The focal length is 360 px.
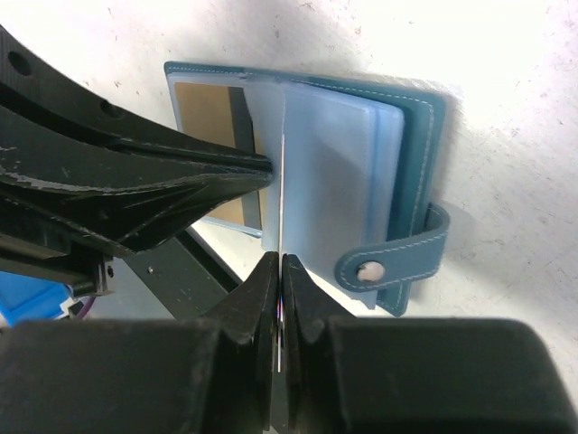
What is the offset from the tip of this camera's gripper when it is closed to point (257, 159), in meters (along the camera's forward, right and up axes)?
(0.030, -0.012, 0.047)

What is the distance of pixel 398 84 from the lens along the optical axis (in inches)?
5.24

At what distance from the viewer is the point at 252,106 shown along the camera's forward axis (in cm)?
17.5

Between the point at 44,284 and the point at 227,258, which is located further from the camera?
the point at 44,284

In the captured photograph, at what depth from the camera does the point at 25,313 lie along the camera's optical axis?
0.687 m

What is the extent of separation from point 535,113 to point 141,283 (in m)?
0.427

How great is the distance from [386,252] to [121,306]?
520 millimetres

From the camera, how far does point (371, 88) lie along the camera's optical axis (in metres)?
0.137

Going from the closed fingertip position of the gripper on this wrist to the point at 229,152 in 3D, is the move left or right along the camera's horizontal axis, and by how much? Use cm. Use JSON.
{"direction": "left", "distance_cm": 2.4}

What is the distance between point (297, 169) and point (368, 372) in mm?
147

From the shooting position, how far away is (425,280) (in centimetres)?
16.6

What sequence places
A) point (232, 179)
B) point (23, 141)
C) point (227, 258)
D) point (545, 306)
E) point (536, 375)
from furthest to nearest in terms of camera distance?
point (227, 258), point (232, 179), point (545, 306), point (23, 141), point (536, 375)

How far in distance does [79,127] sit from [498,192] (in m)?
0.153

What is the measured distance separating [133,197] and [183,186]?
0.073ft

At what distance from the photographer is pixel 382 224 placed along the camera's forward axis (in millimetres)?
152

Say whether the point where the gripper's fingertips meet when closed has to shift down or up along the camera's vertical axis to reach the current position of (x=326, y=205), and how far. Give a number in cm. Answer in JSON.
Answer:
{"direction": "up", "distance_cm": 2.3}

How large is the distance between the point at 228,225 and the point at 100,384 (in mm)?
209

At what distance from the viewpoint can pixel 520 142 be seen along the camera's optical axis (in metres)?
0.116

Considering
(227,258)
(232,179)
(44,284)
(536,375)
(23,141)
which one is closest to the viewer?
(536,375)

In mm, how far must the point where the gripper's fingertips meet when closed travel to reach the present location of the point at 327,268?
46

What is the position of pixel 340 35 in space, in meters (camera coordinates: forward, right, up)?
(0.138, 0.021, 0.070)

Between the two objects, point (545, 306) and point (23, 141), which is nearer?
point (23, 141)

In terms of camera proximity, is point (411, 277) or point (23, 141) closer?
point (23, 141)

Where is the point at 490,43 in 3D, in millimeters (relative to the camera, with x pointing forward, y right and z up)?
(109, 63, 53)

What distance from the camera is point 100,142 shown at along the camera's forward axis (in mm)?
134

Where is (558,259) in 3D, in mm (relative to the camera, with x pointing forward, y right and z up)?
(125, 97, -15)

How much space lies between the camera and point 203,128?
20.4 centimetres
